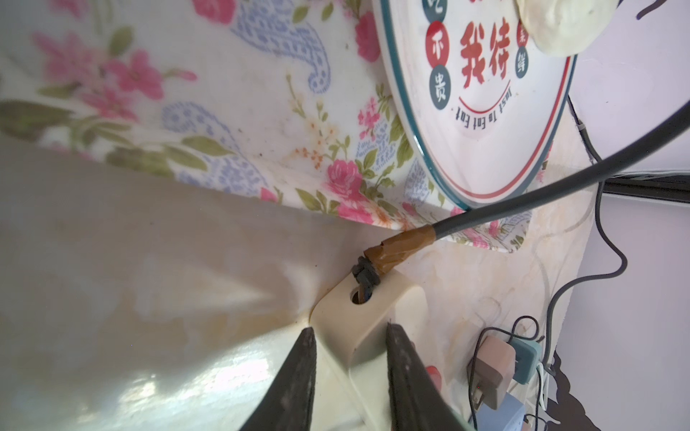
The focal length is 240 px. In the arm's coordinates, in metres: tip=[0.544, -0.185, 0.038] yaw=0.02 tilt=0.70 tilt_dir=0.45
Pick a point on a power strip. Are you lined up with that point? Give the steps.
Power strip: at (392, 295)
Where the gripper would land if it went straight down: (347, 343)
Offset right in the picture: about 0.018 m
Offset up in the picture: about 0.016 m
Picture right, in the arm's axes = (cos(yaw), sin(yaw)) = (cos(0.02), sin(0.02)) = (1.000, 0.020)
Picture up, in the arm's axes = (-sin(yaw), cos(yaw)) = (-0.020, 1.000)
Move = offset right * picture right + offset up * picture up = 0.018 * (1.000, 0.020) + 0.016 * (-0.020, 1.000) = (0.018, 0.016) m
Goal = tip + move = (0.544, -0.185) + (0.018, 0.016) = (0.562, -0.169) m
Distance to move = sqrt(0.018^2 + 0.016^2) = 0.024 m
Lined up (within 0.02 m)? 0.024 >= 0.02, so no
